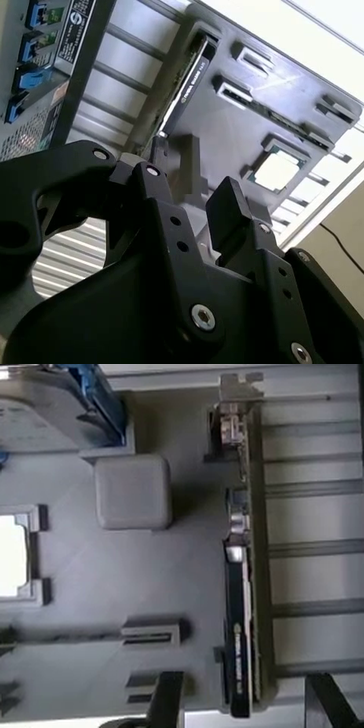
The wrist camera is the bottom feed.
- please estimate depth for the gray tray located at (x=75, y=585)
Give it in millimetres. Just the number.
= 354
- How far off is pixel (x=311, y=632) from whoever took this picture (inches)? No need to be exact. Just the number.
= 14
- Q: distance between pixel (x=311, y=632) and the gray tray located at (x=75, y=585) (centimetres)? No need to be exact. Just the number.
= 16
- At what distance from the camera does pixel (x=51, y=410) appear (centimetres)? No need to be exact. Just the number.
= 25
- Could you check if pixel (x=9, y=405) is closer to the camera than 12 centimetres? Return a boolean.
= False
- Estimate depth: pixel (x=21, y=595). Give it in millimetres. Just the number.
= 344
